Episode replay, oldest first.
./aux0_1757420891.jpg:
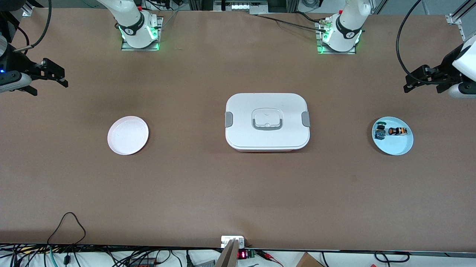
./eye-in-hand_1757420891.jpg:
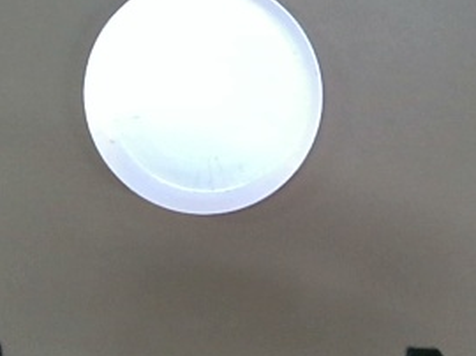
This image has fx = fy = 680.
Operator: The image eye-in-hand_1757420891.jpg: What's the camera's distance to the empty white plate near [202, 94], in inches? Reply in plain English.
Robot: The camera depth at the empty white plate near [202, 94] is 21.0 inches.
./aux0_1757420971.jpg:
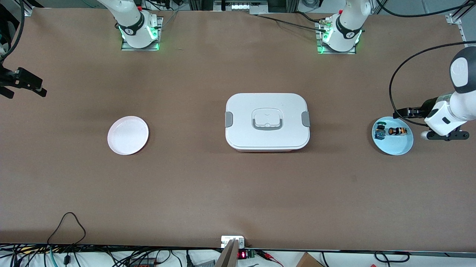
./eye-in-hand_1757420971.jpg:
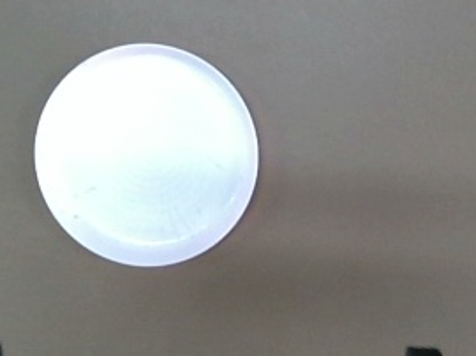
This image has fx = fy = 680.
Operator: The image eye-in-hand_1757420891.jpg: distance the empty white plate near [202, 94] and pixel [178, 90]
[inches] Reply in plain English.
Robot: The estimated distance from pixel [178, 90] to the empty white plate near [202, 94] is 0.7 inches.
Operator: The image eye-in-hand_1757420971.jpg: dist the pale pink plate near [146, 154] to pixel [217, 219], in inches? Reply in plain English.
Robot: The distance of the pale pink plate near [146, 154] from pixel [217, 219] is about 3.1 inches.
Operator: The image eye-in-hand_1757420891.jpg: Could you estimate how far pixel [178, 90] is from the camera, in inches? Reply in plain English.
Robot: The camera depth at pixel [178, 90] is 21.1 inches.
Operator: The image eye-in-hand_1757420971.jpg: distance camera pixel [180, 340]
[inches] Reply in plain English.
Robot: The depth of pixel [180, 340] is 23.8 inches.
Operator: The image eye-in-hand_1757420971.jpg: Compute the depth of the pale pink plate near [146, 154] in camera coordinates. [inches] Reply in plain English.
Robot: The pale pink plate near [146, 154] is at a depth of 22.6 inches.
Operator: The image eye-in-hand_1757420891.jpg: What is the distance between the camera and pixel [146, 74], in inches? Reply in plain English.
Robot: The camera is separated from pixel [146, 74] by 21.0 inches.
